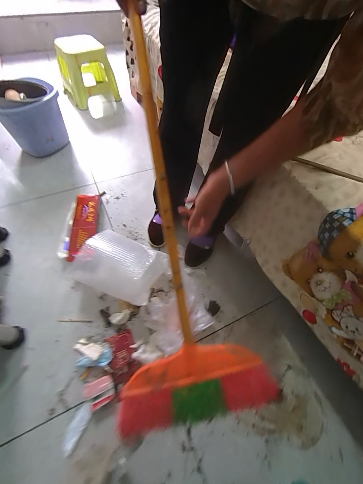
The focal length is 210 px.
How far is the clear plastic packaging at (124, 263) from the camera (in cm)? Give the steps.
Edge pixels: (80, 249), (156, 281)
Real span ≈ 29.3 cm
Span in the image = √((156 - 80)² + (281 - 249)²) = 82 px
Depth = focal length × real span / span in the image = 210 × 29.3 / 82 = 75.0 cm
